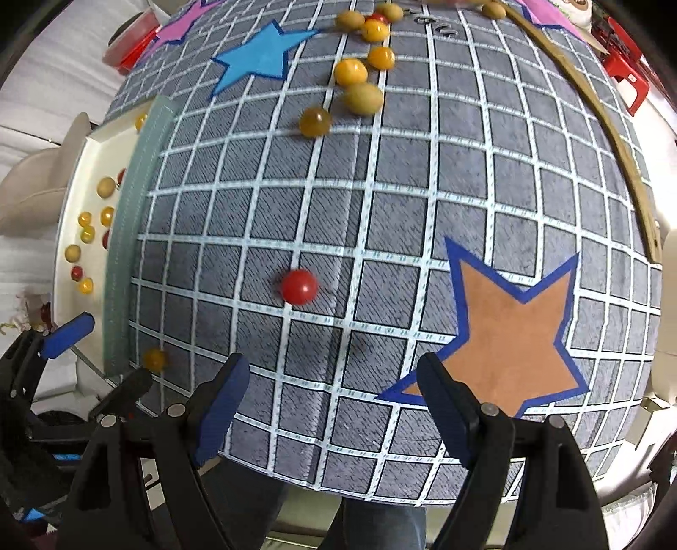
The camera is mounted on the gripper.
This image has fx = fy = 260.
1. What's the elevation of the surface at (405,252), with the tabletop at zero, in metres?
It's 0.000 metres up.
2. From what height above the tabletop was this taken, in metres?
It's 0.152 metres up.
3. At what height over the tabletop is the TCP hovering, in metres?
The drop is 0.025 metres.
